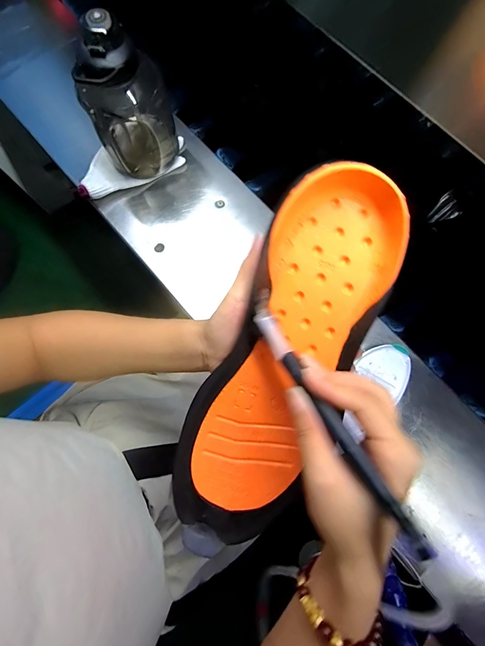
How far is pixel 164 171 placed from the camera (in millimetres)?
582

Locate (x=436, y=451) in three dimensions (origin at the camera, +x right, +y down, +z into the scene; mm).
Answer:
(293, 191, 477)

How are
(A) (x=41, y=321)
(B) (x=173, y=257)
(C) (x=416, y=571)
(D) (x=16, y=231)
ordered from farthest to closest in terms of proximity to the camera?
(D) (x=16, y=231) > (B) (x=173, y=257) > (C) (x=416, y=571) > (A) (x=41, y=321)

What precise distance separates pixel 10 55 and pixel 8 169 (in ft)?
1.369

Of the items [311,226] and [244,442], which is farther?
[244,442]

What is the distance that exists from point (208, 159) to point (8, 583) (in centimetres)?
63.1

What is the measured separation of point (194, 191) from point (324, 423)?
1.713ft

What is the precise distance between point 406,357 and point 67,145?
2.336 ft

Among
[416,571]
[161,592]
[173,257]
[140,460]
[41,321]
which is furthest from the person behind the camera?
[173,257]

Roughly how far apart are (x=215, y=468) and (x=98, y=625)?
119 mm

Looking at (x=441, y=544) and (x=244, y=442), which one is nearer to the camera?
(x=244, y=442)

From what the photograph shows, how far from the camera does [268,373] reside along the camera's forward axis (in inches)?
10.67

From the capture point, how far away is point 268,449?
0.913 feet

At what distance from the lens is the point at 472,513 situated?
1.500ft

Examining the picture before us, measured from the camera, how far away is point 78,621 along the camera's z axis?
0.176 m

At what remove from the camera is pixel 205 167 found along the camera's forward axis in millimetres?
603

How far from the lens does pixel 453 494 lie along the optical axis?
466 mm

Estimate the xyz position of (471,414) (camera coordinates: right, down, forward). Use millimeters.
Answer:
(362, 141, 495)

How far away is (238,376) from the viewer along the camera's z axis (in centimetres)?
27.3

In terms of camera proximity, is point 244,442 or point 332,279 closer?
point 332,279

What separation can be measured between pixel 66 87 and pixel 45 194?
1.818 ft

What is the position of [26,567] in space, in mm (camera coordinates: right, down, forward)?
(-104, 118, 164)

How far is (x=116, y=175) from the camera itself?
0.584 metres
